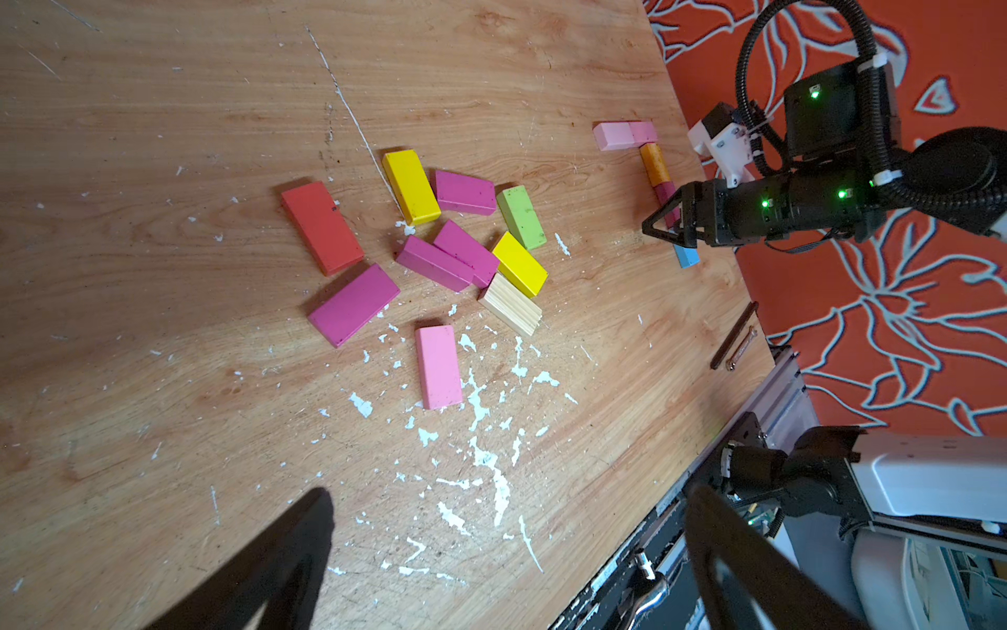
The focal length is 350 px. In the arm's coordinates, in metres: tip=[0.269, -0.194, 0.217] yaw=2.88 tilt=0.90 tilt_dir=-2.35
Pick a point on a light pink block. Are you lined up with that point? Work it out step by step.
Light pink block: pixel (439, 366)
Spot straight below the gripper: (366, 449)
Error right in the picture ≈ 0.046 m
Error up in the picture ≈ 0.057 m
Picture right, in the arm's axes = (cos(yaw), sin(yaw)) = (cos(2.88), sin(2.88)) = (-0.966, 0.259)
Picture up, in the arm's axes = (-sin(yaw), cos(yaw)) = (-0.259, -0.966)
Move = error right · picture right + error up · picture up = 0.046 · (-0.966, 0.259) + 0.057 · (-0.259, -0.966) = (-0.059, -0.043) m
Target = tip + move = (0.269, -0.194) + (-0.059, -0.043) = (0.210, -0.237) m
Distance to move = √((-0.059)² + (-0.043)²) = 0.073 m
Lined up (within 0.02 m)? 0.073 ≥ 0.02, so no
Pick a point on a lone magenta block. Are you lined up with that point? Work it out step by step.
Lone magenta block: pixel (353, 302)
Spot straight below the gripper: (366, 449)
Error right in the picture ≈ -0.022 m
Error up in the picture ≈ 0.095 m
Picture right, in the arm's axes = (cos(yaw), sin(yaw)) = (cos(2.88), sin(2.88)) = (-0.966, 0.259)
Picture up, in the arm's axes = (-sin(yaw), cos(yaw)) = (-0.259, -0.966)
Move = error right · picture right + error up · picture up = -0.022 · (-0.966, 0.259) + 0.095 · (-0.259, -0.966) = (-0.003, -0.097) m
Target = tip + move = (0.269, -0.194) + (-0.003, -0.097) = (0.266, -0.291) m
Distance to move = √((-0.003)² + (-0.097)²) = 0.097 m
Lined up (within 0.02 m)? 0.097 ≥ 0.02, so no
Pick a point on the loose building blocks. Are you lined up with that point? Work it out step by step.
Loose building blocks: pixel (469, 253)
Spot straight below the gripper: (366, 449)
Error right in the picture ≈ 0.066 m
Error up in the picture ≈ 0.150 m
Picture right, in the arm's axes = (cos(yaw), sin(yaw)) = (cos(2.88), sin(2.88)) = (-0.966, 0.259)
Picture up, in the arm's axes = (-sin(yaw), cos(yaw)) = (-0.259, -0.966)
Move = error right · picture right + error up · picture up = 0.066 · (-0.966, 0.259) + 0.150 · (-0.259, -0.966) = (-0.103, -0.128) m
Target = tip + move = (0.269, -0.194) + (-0.103, -0.128) = (0.166, -0.322) m
Distance to move = √((-0.103)² + (-0.128)²) = 0.164 m
Lined up (within 0.02 m)? 0.164 ≥ 0.02, so no
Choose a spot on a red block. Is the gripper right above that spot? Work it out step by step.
Red block: pixel (321, 227)
Spot straight below the gripper: (366, 449)
Error right in the picture ≈ -0.050 m
Error up in the picture ≈ 0.144 m
Picture right, in the arm's axes = (cos(yaw), sin(yaw)) = (cos(2.88), sin(2.88)) = (-0.966, 0.259)
Picture up, in the arm's axes = (-sin(yaw), cos(yaw)) = (-0.259, -0.966)
Move = error right · picture right + error up · picture up = -0.050 · (-0.966, 0.259) + 0.144 · (-0.259, -0.966) = (0.011, -0.152) m
Target = tip + move = (0.269, -0.194) + (0.011, -0.152) = (0.280, -0.346) m
Distance to move = √(0.011² + (-0.152)²) = 0.152 m
Lined up (within 0.02 m)? 0.152 ≥ 0.02, so no
